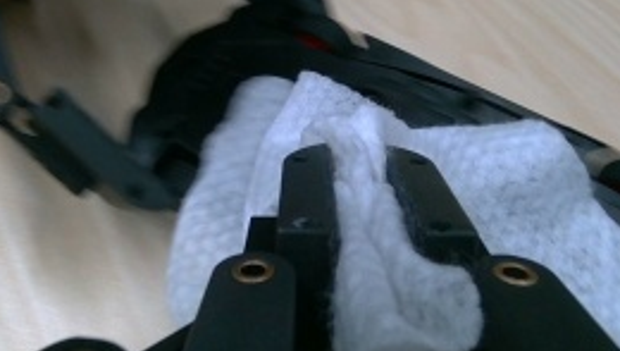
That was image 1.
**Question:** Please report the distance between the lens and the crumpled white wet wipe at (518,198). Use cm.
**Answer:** It's roughly 9.7 centimeters from the lens.

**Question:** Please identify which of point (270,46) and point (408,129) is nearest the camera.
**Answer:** It's point (408,129).

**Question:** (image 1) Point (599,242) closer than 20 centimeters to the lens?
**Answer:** yes

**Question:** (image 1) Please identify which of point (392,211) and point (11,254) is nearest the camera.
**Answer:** Point (392,211).

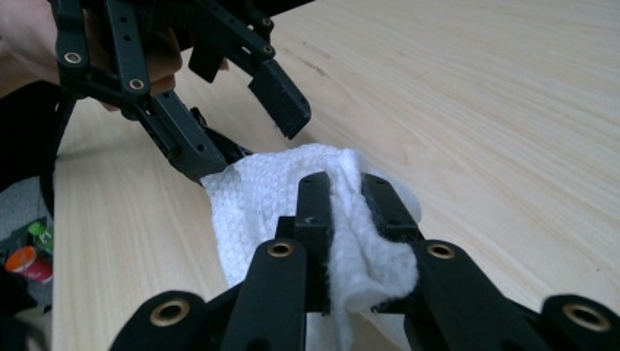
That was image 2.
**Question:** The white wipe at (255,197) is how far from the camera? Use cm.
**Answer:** Roughly 12.0 centimeters.

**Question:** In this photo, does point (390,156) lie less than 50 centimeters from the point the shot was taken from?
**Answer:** yes

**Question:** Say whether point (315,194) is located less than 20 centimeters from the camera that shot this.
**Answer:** yes

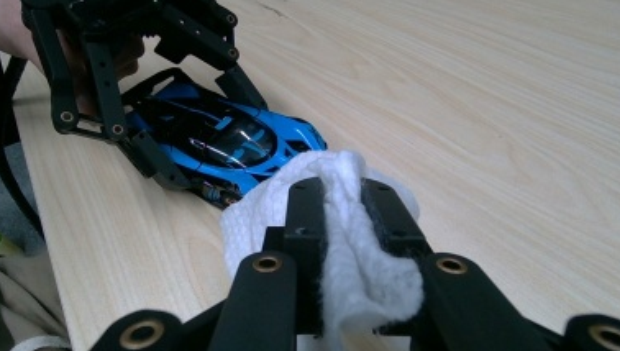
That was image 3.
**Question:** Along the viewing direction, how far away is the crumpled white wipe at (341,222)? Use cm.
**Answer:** Approximately 9.2 centimeters.

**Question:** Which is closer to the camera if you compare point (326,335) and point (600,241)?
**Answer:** Going with point (326,335).

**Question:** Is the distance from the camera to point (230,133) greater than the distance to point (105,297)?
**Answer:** yes

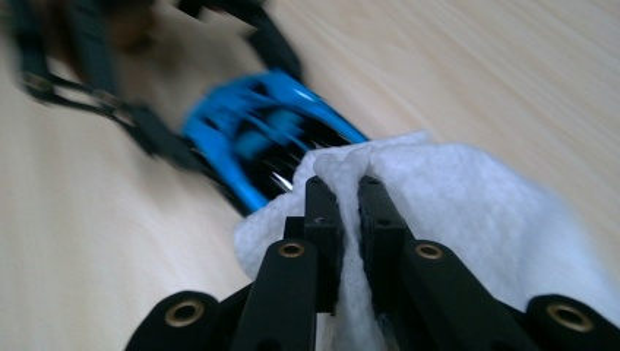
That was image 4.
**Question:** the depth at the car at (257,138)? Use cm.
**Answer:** It's 15.0 centimeters away.

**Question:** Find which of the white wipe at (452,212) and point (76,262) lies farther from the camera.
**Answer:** I think point (76,262).

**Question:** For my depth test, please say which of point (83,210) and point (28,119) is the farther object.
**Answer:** Farther: point (28,119)

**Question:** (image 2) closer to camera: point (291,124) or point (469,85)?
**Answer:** It's point (291,124).

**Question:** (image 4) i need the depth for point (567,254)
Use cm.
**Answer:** Point (567,254) sits about 12.2 centimeters away.

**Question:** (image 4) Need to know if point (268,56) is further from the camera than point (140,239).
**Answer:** yes

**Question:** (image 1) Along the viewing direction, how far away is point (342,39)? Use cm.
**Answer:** I'd say 14.6 centimeters.

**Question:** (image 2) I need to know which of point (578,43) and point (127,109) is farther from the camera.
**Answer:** My answer is point (578,43).

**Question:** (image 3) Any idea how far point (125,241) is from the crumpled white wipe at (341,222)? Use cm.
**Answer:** It's about 15.3 centimeters.

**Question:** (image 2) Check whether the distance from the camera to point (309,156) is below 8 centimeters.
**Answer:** no

